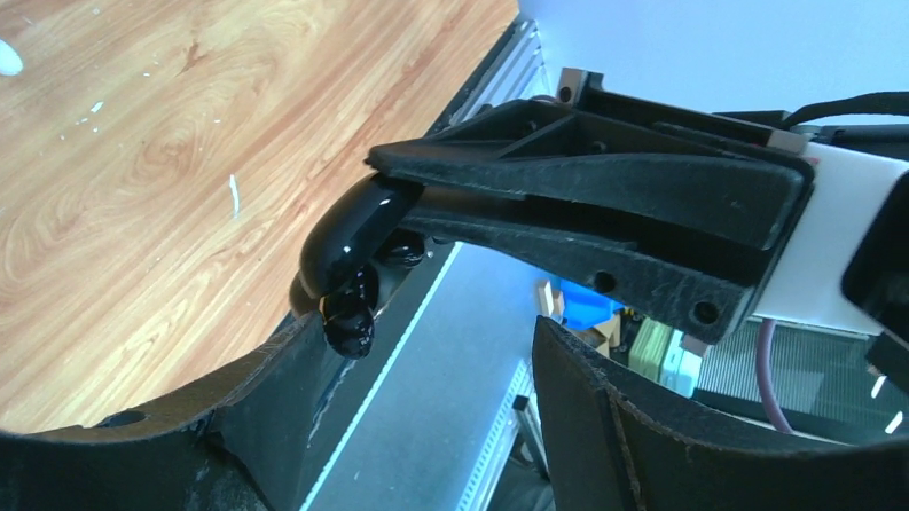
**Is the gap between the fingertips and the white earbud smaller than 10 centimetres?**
nope

